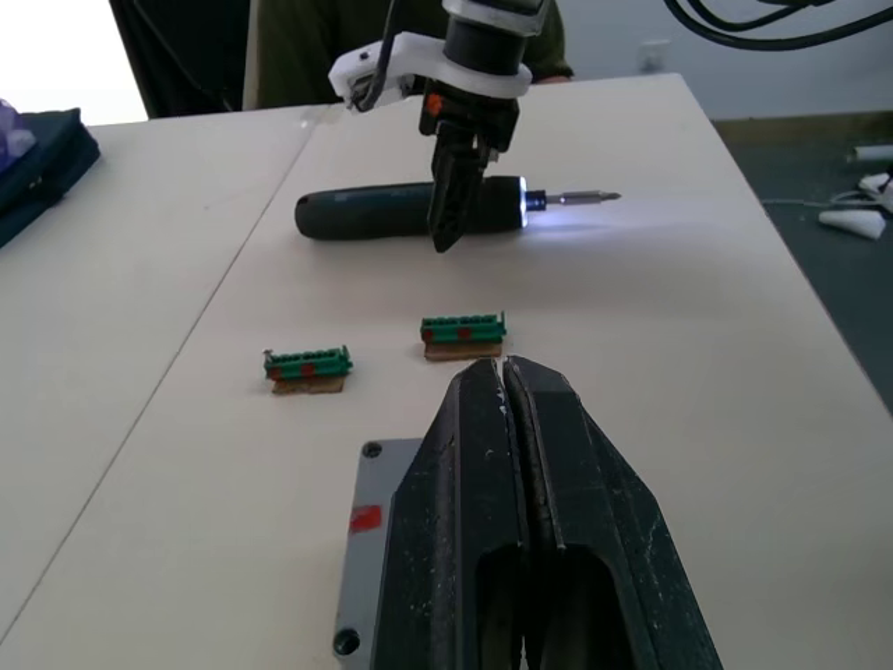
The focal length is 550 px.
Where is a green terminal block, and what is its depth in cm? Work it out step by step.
Pixel: (484, 328)
Edge pixels: (420, 333), (505, 327)
Size in the image = sqrt((505 - 420)^2 + (333 - 327)^2) = 85 px
Physical size: about 4.5 cm
Depth = focal length * physical size / size in the image = 550 * 4.5 / 85 = 29.1 cm
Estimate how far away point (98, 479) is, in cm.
26.4
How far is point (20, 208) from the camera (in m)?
0.479
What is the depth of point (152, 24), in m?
1.070
